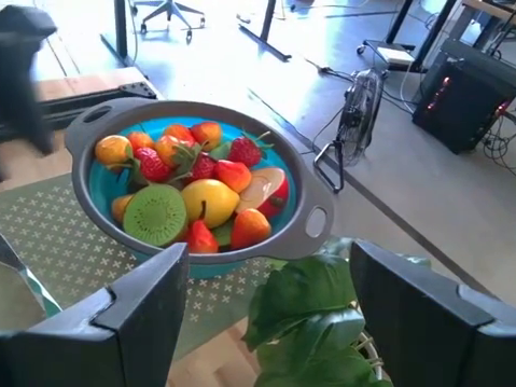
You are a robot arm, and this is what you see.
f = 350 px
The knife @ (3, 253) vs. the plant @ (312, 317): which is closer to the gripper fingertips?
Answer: The plant.
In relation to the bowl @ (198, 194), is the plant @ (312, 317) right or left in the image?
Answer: Right.
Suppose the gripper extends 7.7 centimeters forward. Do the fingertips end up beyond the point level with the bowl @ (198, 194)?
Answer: No.
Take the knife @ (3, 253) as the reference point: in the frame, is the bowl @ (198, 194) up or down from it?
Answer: Up.
